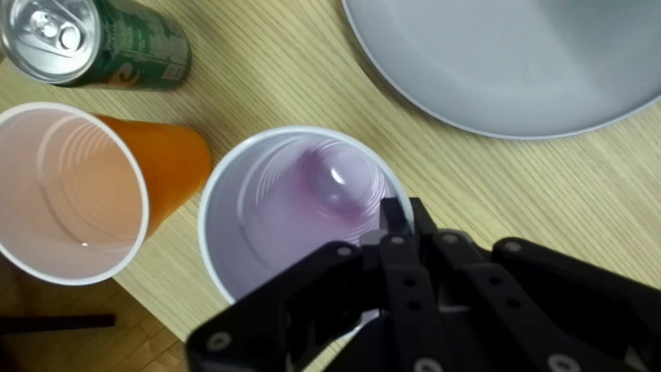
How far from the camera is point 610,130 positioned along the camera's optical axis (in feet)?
0.877

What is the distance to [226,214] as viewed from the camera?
0.188 m

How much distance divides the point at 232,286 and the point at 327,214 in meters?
0.103

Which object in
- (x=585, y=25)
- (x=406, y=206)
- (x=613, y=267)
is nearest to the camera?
(x=406, y=206)

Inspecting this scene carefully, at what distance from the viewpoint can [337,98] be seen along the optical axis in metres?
0.282

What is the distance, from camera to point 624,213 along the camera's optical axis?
0.278m

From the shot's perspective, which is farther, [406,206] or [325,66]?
[325,66]

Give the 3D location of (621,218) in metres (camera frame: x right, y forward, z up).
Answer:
(0.212, 0.279, -0.024)

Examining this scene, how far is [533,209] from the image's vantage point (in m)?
0.284

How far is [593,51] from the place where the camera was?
0.258 metres

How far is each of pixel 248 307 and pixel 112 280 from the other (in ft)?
4.061

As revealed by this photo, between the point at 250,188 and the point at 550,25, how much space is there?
0.739 ft

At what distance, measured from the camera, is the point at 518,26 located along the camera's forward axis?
0.852ft

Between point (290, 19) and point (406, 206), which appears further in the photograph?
point (290, 19)

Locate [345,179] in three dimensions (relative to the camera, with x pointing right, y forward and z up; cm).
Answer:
(1.1, 27.2, 0.5)

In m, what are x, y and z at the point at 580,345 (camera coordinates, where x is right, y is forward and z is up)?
(0.058, 0.089, -0.037)

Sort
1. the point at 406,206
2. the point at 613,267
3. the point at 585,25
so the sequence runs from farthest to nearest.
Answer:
the point at 613,267, the point at 585,25, the point at 406,206

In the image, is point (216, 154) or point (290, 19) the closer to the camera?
point (290, 19)

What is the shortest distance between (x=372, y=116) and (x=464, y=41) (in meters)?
0.081

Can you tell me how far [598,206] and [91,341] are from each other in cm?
138.3

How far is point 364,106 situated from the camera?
28.1 cm

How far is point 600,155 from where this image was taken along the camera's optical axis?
0.272 meters

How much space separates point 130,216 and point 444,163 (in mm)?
226
